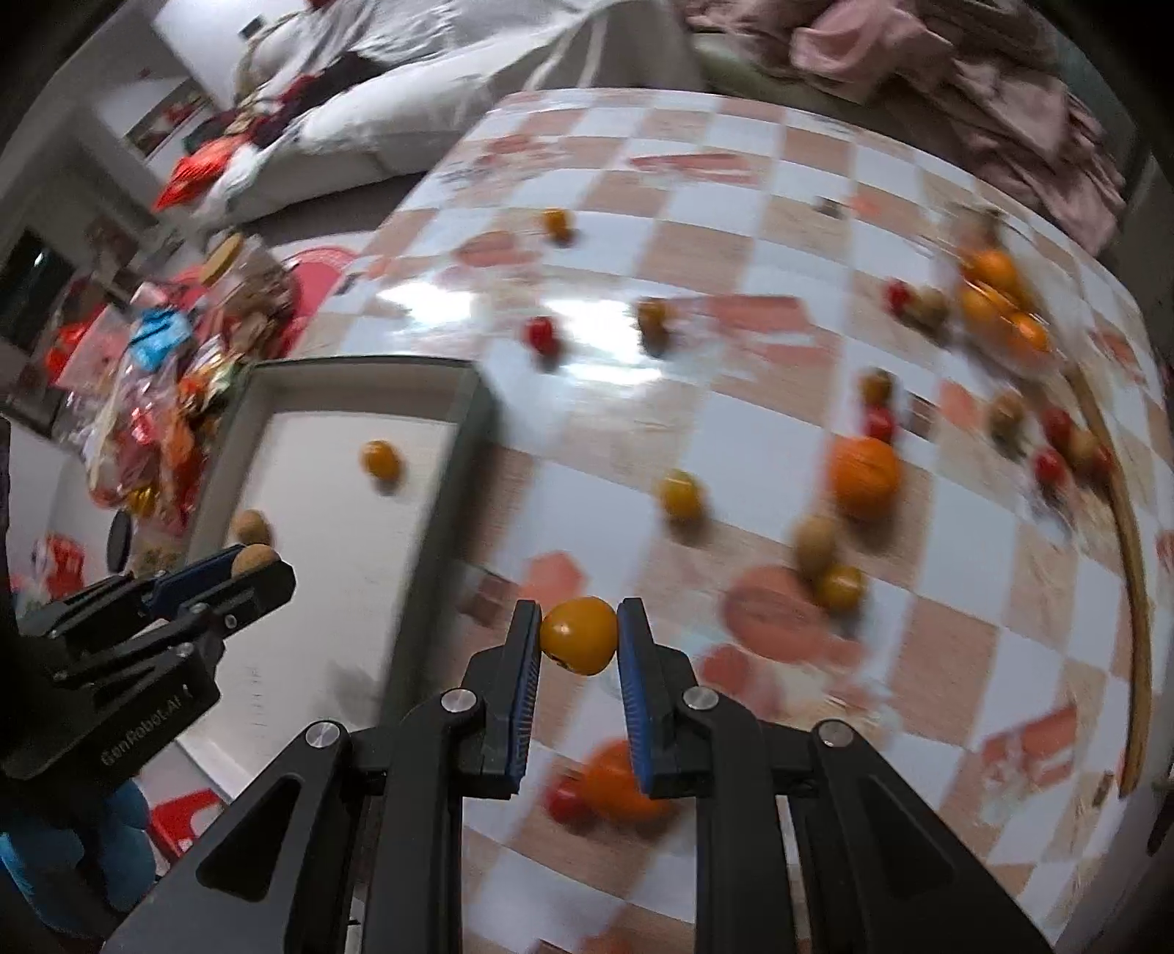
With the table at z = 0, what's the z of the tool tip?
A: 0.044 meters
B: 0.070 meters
B: 0.070 meters

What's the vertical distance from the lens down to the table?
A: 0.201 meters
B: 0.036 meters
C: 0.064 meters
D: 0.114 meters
A: 0.201 meters

